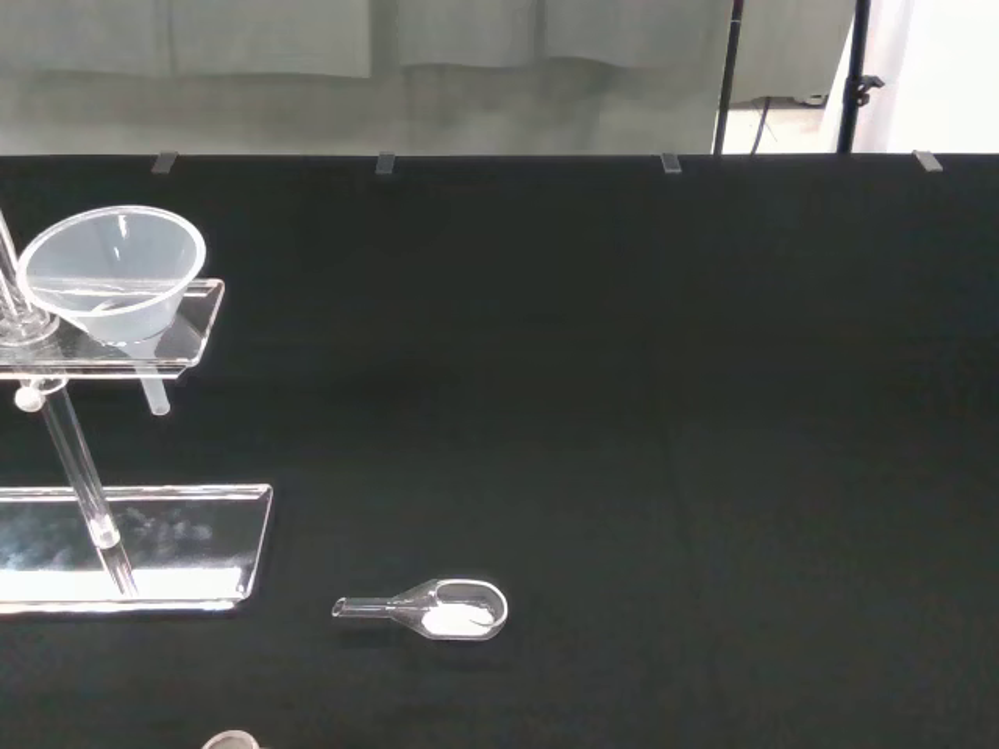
> Quick check: width of the funnel at column 113, row 269, in inches? Format: JSON
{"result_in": 3.2}
> What's the camera's distance to the funnel at column 113, row 269, in inches? Format: JSON
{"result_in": 20.4}
